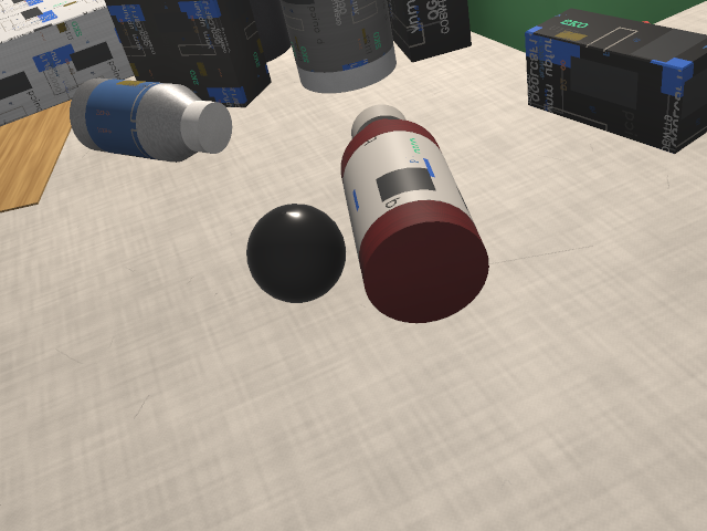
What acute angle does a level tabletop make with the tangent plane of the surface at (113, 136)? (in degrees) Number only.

88

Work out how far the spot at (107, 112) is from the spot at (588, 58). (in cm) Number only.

28

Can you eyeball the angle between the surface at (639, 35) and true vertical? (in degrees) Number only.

90

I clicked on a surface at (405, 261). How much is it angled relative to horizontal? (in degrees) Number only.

90

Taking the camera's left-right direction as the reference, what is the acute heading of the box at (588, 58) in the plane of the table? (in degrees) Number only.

54

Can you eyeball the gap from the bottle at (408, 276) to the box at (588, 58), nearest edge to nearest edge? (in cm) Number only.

8

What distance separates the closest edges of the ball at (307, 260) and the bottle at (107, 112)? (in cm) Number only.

12

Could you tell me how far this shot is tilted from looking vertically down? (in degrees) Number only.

53

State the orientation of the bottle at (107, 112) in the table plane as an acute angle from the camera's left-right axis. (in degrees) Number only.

30

